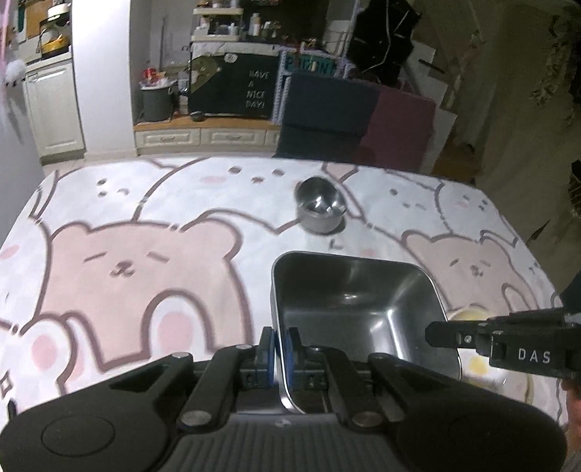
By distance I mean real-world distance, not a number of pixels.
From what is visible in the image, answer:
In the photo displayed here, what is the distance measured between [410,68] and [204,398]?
2404mm

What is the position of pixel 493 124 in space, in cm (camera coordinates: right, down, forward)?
(219.3, -128.1, 241.8)

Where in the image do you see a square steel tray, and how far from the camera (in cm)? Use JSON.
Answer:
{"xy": [357, 306], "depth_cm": 22.8}

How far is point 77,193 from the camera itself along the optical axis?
1.505 feet

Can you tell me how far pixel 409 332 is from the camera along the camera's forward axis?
0.21 meters

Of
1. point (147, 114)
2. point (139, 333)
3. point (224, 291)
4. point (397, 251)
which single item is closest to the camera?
point (139, 333)

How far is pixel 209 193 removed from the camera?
0.51 metres

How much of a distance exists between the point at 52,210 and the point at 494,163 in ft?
11.25

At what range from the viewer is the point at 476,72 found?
211.4 centimetres

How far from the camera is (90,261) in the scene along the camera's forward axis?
1.164 ft

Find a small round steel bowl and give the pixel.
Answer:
[321,209]

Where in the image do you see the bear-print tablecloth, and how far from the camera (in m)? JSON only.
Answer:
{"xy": [135, 271], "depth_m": 0.360}

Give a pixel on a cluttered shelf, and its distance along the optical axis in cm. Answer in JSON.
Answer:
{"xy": [218, 33], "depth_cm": 160.0}

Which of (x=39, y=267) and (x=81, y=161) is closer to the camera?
(x=39, y=267)

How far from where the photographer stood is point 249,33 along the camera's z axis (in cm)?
165.3

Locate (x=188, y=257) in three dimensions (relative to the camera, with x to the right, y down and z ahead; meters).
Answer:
(-0.145, 0.029, 0.396)

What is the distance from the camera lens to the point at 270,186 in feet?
1.82

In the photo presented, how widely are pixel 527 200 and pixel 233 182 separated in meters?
2.87

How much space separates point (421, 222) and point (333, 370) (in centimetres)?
55.5

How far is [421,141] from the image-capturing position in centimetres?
213.8

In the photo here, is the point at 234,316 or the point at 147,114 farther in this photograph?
the point at 147,114
